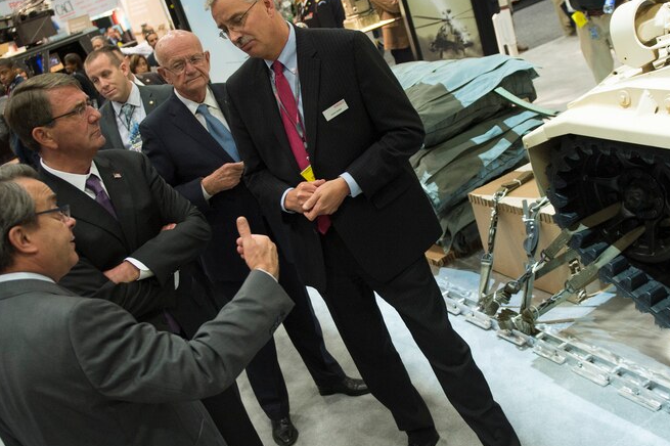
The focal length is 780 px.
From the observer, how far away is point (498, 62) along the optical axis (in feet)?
14.3

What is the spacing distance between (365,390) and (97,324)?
88.0 inches

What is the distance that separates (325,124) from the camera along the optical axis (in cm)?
238

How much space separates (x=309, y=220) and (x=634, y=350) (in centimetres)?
152

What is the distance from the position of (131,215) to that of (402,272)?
849mm

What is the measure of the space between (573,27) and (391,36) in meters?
2.54

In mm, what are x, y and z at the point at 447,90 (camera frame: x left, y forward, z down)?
(-618, 4257, -725)

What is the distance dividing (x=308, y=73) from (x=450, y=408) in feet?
5.27

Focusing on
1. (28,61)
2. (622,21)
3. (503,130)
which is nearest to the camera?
(622,21)

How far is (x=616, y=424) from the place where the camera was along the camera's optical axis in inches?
108

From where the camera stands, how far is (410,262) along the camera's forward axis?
246 centimetres

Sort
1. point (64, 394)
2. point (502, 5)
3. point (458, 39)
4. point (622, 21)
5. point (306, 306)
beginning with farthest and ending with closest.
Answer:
point (502, 5), point (458, 39), point (306, 306), point (622, 21), point (64, 394)

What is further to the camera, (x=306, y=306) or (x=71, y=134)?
(x=306, y=306)

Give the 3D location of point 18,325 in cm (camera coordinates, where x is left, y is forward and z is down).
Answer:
(60, 151, 20)

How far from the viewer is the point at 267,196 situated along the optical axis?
101 inches

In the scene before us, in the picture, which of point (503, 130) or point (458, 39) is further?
point (458, 39)

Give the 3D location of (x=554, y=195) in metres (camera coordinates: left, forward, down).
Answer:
(-0.92, 3.21, -0.11)

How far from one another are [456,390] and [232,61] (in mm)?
4242

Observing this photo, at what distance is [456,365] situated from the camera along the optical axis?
250 centimetres

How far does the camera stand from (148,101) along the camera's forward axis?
3477 mm

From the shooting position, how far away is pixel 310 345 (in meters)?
3.55

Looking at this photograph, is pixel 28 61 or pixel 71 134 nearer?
pixel 71 134

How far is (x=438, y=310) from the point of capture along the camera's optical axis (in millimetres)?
2500
